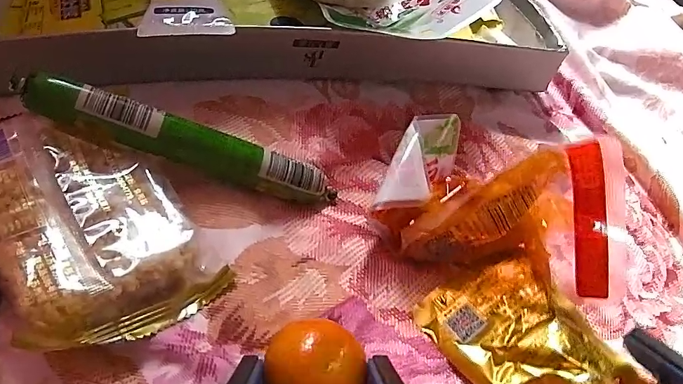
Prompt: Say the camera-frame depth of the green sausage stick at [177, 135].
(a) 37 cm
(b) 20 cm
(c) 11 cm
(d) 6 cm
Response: (b)

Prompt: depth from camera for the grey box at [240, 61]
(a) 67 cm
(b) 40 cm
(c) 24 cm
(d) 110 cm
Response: (c)

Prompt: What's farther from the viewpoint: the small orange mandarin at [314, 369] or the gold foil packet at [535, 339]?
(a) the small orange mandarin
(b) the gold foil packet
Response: (b)

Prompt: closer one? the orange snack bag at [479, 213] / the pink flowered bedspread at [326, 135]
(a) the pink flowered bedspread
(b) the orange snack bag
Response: (b)

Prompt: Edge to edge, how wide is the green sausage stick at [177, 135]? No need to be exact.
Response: 2 cm

